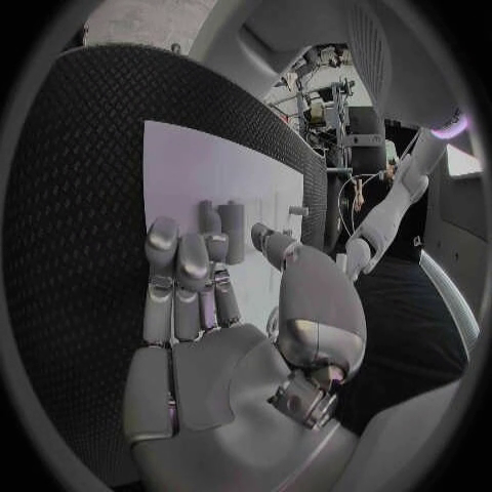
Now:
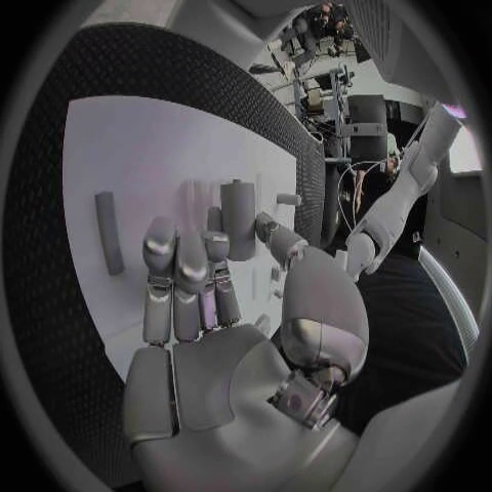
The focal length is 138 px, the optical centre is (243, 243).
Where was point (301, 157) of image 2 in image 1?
[307, 172]
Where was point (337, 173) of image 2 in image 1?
[339, 182]
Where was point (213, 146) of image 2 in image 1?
[244, 170]
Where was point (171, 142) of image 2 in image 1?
[216, 167]
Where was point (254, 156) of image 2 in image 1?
[271, 176]
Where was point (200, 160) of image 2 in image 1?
[235, 181]
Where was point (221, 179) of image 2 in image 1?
[249, 196]
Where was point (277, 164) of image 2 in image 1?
[287, 181]
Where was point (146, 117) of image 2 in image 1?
[198, 145]
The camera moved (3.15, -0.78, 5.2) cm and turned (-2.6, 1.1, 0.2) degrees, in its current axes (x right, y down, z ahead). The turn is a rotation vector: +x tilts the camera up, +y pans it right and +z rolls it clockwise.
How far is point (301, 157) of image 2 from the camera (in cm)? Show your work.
Match in image 1: (307, 172)
Lens distortion: too large to triangulate
Estimated depth ≈ 33.2 cm
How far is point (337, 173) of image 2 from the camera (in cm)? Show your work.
Match in image 1: (339, 182)
Lens distortion: too large to triangulate
Estimated depth ≈ 103.5 cm
